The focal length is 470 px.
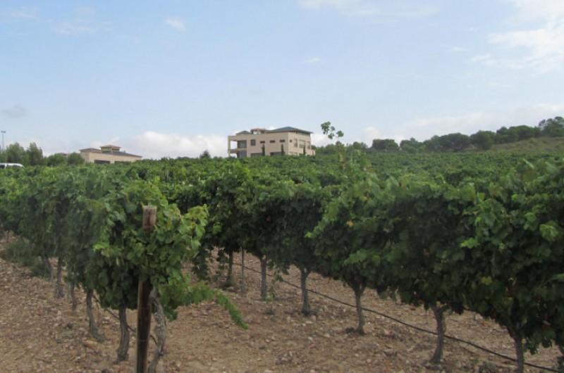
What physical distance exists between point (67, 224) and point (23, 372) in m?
1.46

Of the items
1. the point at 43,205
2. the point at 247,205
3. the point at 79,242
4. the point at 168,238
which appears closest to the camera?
the point at 168,238

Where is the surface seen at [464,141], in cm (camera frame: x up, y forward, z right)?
(660, 6819, 2645)

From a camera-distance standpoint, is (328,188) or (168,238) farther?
(328,188)

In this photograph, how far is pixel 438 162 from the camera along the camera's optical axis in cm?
3319

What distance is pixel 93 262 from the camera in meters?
4.06

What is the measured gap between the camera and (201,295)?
3867 mm

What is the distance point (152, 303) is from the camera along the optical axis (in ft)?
13.2

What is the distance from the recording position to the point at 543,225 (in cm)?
313

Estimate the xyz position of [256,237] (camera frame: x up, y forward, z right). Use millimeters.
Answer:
(-756, 6949, -381)

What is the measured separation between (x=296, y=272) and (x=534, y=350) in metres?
5.73

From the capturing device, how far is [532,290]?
3.46 m

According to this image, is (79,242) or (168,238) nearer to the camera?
(168,238)

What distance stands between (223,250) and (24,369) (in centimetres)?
348

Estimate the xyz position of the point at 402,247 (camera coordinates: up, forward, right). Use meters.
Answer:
(-0.55, 4.22, 1.08)

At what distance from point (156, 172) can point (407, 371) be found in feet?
48.1

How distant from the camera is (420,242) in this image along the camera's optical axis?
4.25 meters

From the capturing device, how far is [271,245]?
21.8 feet

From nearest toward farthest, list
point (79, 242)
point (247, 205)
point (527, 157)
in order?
point (79, 242) → point (247, 205) → point (527, 157)

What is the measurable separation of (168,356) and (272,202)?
2.59 m

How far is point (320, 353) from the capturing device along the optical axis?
503cm

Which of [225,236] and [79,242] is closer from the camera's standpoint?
[79,242]

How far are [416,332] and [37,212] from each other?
509cm
